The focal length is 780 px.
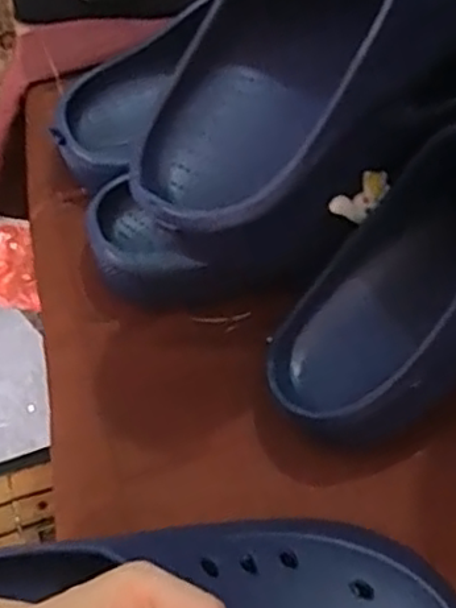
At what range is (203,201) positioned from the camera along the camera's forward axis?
0.337 metres

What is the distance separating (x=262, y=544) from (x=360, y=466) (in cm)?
9.8

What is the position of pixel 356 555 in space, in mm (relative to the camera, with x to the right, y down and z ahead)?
(62, 121, 369)

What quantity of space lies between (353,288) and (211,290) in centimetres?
9.3

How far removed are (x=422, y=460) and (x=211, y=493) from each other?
0.123m

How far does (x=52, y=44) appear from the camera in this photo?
572 millimetres

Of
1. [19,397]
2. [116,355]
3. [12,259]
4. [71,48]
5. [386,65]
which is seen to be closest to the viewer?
[386,65]

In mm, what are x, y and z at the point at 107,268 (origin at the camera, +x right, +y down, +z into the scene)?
(-72, -21, 470)

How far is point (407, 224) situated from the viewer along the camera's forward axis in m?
0.426

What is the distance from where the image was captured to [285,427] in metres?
0.452

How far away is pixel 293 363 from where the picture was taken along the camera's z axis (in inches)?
17.12

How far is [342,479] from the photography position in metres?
0.444

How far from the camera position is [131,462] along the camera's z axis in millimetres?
453

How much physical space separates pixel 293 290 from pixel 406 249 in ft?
0.267

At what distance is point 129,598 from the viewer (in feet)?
0.989

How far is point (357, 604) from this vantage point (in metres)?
0.352

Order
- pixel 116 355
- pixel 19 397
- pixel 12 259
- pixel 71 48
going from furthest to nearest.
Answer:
pixel 19 397, pixel 12 259, pixel 71 48, pixel 116 355

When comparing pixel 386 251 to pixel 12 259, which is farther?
pixel 12 259

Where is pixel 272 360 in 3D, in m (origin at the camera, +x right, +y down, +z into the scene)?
(0.025, 0.033, 0.444)

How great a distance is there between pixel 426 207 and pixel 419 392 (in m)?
0.101

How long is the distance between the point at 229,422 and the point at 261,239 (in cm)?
11.2

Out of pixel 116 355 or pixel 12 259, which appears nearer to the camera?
pixel 116 355
